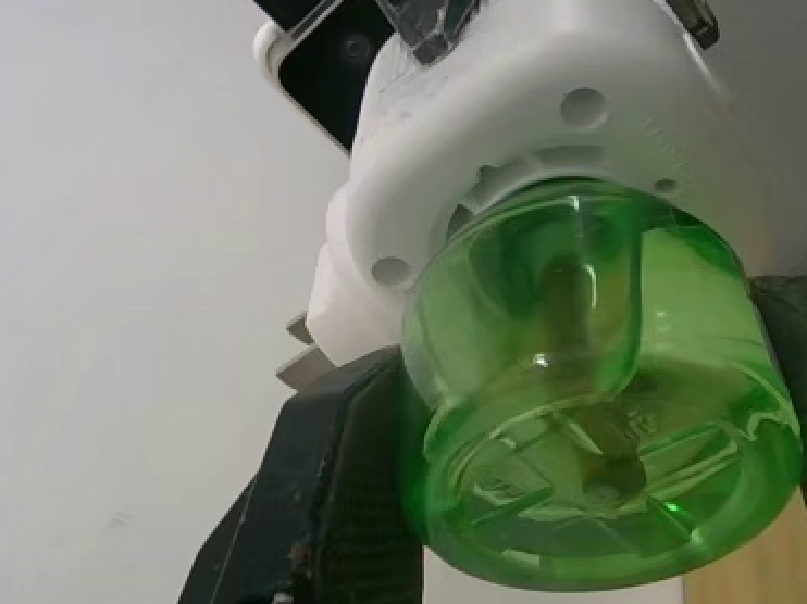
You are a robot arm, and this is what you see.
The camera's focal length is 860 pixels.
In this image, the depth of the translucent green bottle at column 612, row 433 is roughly 8.9 cm.
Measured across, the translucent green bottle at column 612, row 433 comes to 3.8 cm.
